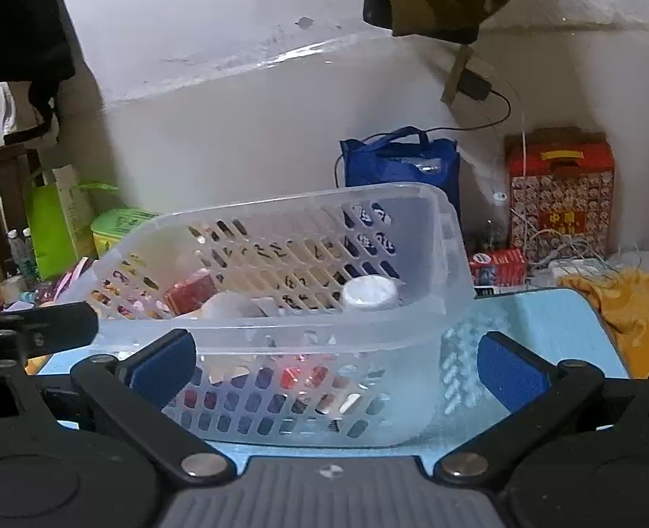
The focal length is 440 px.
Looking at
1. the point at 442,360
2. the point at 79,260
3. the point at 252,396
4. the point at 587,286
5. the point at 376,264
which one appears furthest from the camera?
the point at 79,260

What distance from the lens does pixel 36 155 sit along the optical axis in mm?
1175

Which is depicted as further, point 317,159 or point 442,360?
point 317,159

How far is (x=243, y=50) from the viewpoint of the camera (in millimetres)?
951

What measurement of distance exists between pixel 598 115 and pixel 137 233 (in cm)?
97.8

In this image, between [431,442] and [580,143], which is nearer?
[431,442]

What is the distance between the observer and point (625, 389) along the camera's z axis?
2.95 inches

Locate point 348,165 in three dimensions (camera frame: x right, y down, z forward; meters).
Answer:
(0.053, -0.216, 0.963)

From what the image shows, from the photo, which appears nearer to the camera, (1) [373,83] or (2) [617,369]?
(2) [617,369]

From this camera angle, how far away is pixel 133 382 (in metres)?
0.092

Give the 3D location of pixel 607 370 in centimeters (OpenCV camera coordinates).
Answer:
(22.2, 8.9, 29.3)

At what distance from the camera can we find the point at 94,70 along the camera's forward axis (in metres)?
1.040

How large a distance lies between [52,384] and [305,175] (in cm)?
102.4

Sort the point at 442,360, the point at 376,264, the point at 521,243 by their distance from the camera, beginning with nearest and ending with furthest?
the point at 442,360, the point at 376,264, the point at 521,243

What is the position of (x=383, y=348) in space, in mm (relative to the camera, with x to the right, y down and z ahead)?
(29, 42, 214)

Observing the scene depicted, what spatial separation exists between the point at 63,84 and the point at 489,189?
4.003 feet

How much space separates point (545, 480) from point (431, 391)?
0.749ft

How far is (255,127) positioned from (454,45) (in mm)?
510

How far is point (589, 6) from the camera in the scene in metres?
0.728

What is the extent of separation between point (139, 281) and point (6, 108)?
1.116m

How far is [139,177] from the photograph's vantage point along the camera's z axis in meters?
1.175

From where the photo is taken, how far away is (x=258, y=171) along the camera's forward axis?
1096 millimetres

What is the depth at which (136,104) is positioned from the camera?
106.7 centimetres
